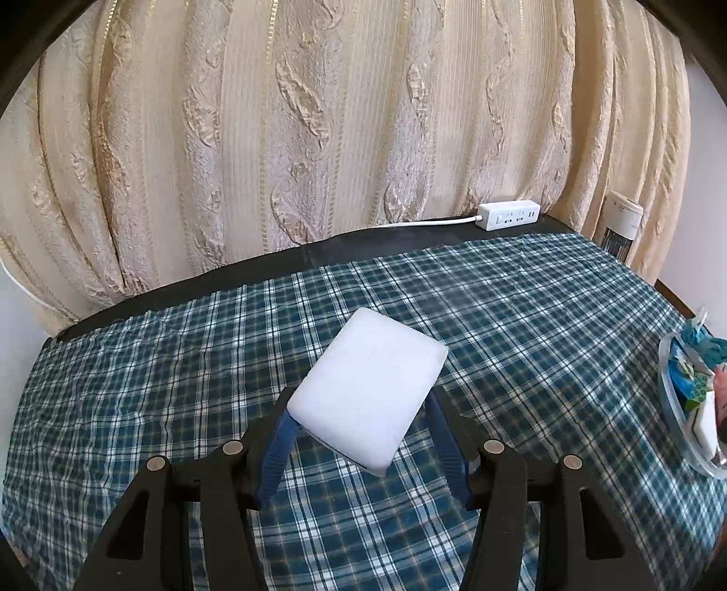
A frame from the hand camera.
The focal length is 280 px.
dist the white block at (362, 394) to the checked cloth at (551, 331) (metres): 0.271
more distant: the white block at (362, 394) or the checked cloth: checked cloth
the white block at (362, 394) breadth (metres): 0.044
